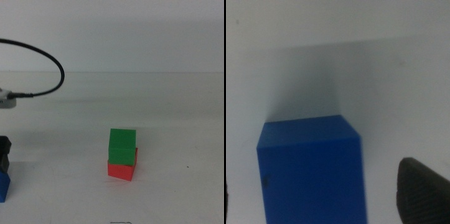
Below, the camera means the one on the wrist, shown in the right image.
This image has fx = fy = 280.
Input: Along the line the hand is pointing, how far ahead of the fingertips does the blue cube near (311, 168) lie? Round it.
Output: Roughly 1 centimeter
